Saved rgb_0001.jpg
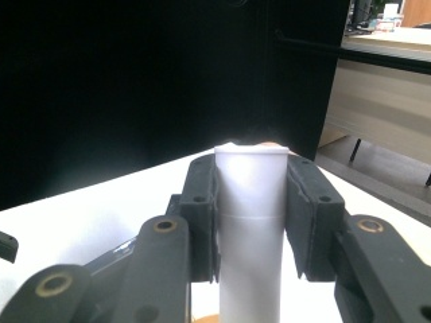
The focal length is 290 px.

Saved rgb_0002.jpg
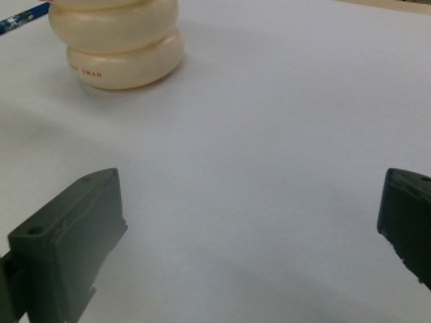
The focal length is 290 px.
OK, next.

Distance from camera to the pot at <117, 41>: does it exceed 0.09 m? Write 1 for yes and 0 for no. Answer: 1
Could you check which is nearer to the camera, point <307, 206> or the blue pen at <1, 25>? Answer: That would be point <307, 206>.
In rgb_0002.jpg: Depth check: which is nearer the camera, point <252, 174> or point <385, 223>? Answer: Looks like point <385, 223>.
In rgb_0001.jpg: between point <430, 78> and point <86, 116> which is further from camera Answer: That's point <430, 78>.
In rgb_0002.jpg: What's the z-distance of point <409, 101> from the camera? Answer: 0.212 m.
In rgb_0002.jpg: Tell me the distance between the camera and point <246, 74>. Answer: Point <246, 74> sits about 0.255 m away.
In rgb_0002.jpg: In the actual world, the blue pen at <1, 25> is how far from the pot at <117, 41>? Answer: Somewhere around 0.250 m.
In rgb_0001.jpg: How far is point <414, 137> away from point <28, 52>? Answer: Roughly 1.515 m in a straight line.
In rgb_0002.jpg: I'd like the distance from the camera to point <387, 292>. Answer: 0.122 m from the camera.
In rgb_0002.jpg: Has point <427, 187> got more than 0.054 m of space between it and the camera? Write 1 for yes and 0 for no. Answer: 1
